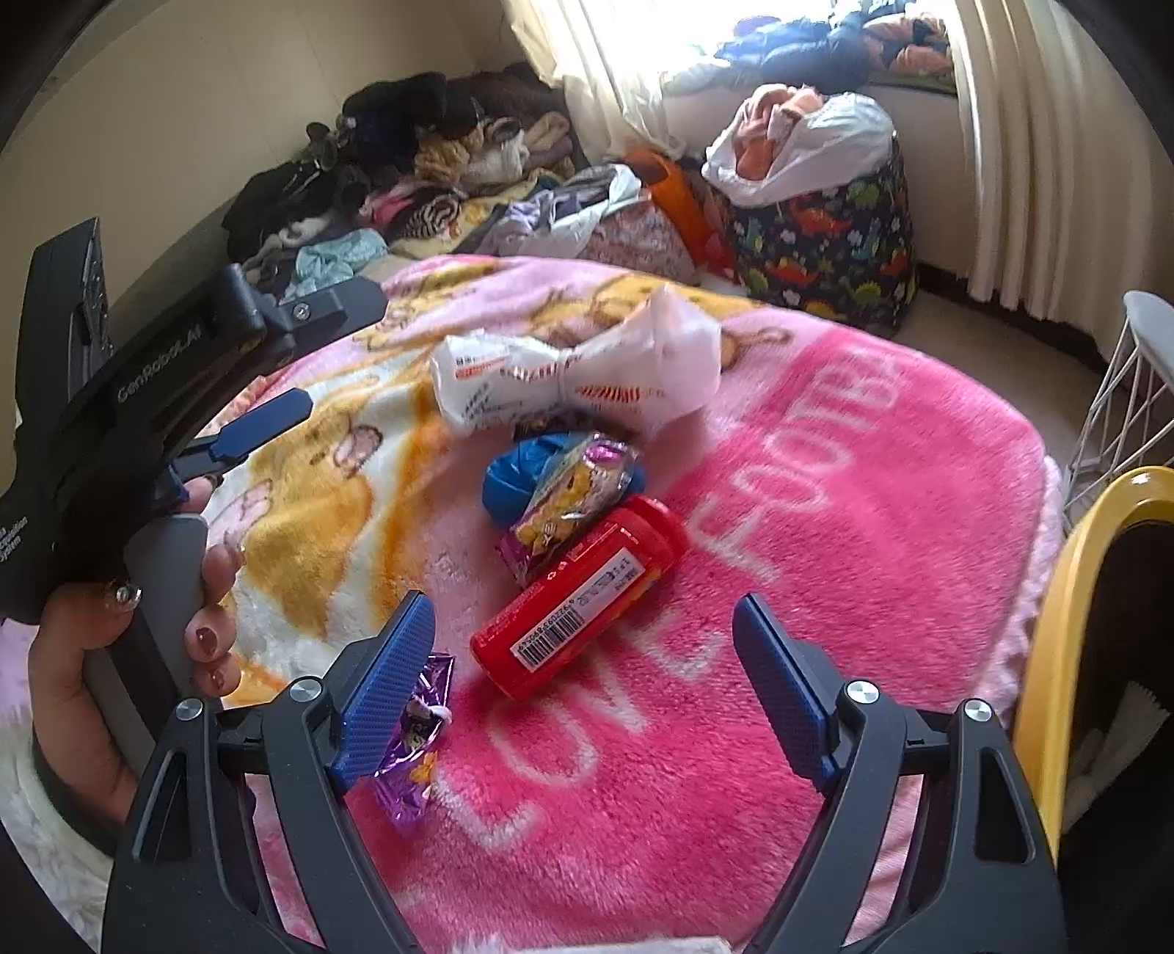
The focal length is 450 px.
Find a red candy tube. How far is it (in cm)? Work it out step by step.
Position in the image: (642, 538)
Opposite edges: (490, 678), (670, 513)
Size in the image = √((670 − 490)² + (678 − 513)²) = 244 px
True size ≈ 9.2 cm
Distance = focal length × true size ÷ size in the image = 450 × 9.2 ÷ 244 = 17.0 cm
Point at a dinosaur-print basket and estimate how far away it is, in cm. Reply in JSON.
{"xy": [833, 253], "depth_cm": 81.2}
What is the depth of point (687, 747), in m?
0.131
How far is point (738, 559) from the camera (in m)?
0.176
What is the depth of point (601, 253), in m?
1.155
